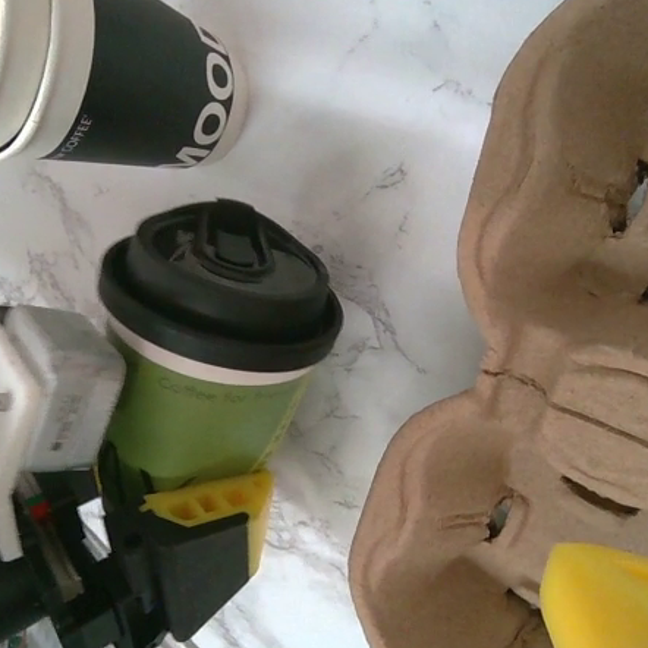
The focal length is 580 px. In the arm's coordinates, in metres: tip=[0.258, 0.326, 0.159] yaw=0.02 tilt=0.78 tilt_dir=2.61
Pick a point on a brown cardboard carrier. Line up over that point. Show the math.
Brown cardboard carrier: at (579, 342)
Where the gripper would land: (499, 447)
Offset right in the image: about 0.027 m
Offset up in the image: about 0.034 m
Image right, in the arm's axes = (cos(yaw), sin(yaw)) = (cos(0.02), sin(0.02)) = (1.000, 0.020)
Image up, in the arm's axes = (-sin(yaw), cos(yaw)) = (-0.020, 1.000)
Move = offset right * image right + offset up * image up = 0.027 * (1.000, 0.020) + 0.034 * (-0.020, 1.000) = (0.026, 0.035) m
Target = tip + move = (0.258, 0.326) + (0.026, 0.035) = (0.284, 0.361) m
Length of the move = sqrt(0.026^2 + 0.035^2) = 0.044 m
Already lined up (within 0.02 m)? 0.044 >= 0.02, so no
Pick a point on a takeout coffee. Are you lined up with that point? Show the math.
Takeout coffee: at (220, 305)
Where the gripper would land: (499, 447)
Offset right in the image: about -0.061 m
Offset up in the image: about 0.044 m
Image right, in the arm's axes = (cos(yaw), sin(yaw)) = (cos(0.02), sin(0.02)) = (1.000, 0.020)
Image up, in the arm's axes = (-sin(yaw), cos(yaw)) = (-0.020, 1.000)
Move = offset right * image right + offset up * image up = -0.061 * (1.000, 0.020) + 0.044 * (-0.020, 1.000) = (-0.062, 0.043) m
Target = tip + move = (0.258, 0.326) + (-0.062, 0.043) = (0.196, 0.369) m
Length of the move = sqrt((-0.062)^2 + 0.043^2) = 0.075 m
Lined up (within 0.02 m)? 0.075 >= 0.02, so no
